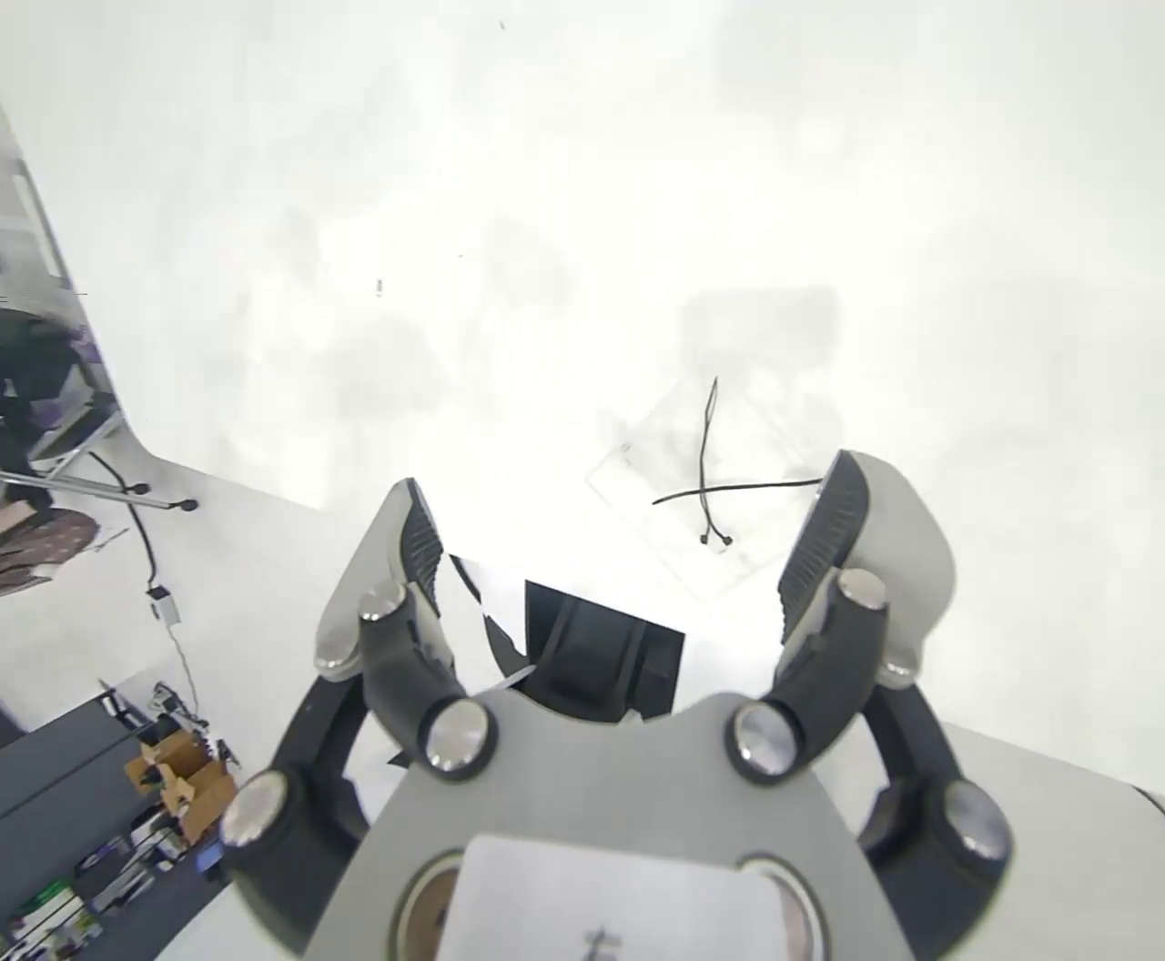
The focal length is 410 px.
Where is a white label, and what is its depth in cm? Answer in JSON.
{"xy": [523, 899], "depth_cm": 4.3}
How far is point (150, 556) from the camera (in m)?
2.547
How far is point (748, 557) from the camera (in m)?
0.235
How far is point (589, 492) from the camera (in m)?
0.266
